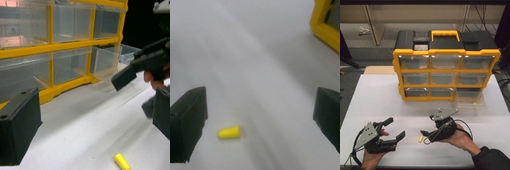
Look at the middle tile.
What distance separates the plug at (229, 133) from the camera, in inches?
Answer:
6.4 in.
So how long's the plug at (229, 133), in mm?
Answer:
25 mm.
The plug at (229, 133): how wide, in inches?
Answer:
0.5 in.
